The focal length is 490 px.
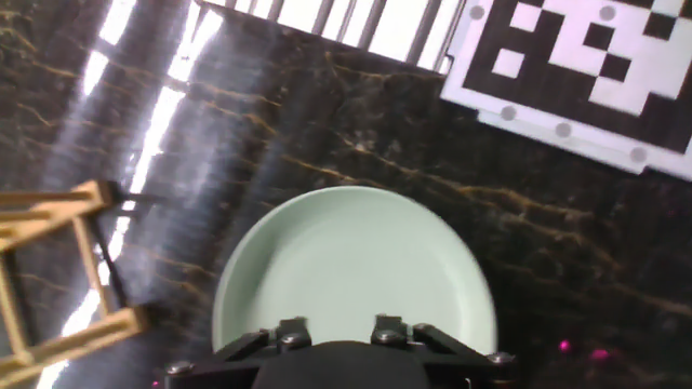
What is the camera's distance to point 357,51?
0.373 meters

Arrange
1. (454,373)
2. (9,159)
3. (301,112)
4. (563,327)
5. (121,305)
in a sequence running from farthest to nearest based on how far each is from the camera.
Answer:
(9,159) > (121,305) > (301,112) > (563,327) > (454,373)

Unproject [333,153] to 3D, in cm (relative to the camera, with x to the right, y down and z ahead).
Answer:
(-1.2, -2.8, 37.4)

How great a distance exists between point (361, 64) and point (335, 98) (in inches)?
1.28

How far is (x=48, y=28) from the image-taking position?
44.0 centimetres

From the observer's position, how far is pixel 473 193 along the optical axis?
34.9 centimetres

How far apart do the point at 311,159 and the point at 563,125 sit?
0.181m

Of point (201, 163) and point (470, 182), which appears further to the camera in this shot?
point (201, 163)

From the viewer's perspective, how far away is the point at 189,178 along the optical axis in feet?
1.318

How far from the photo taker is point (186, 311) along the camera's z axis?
1.301 feet

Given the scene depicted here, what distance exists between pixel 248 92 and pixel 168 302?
183 millimetres

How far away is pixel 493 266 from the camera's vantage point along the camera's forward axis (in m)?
0.344

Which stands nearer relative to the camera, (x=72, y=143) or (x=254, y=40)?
(x=254, y=40)

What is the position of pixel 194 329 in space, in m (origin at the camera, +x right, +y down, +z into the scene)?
(-0.125, 0.112, 0.394)

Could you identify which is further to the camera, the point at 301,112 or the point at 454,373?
the point at 301,112

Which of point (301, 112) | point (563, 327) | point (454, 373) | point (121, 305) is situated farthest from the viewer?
point (121, 305)

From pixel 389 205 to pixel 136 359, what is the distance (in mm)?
249

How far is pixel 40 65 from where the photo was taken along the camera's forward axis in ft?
1.444

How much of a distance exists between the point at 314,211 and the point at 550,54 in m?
0.198

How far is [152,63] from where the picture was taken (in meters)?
0.414

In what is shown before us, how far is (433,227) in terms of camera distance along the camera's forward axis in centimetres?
33.3

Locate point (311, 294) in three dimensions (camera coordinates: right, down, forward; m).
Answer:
(-0.028, 0.079, 0.369)

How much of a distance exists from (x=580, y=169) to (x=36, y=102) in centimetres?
45.5
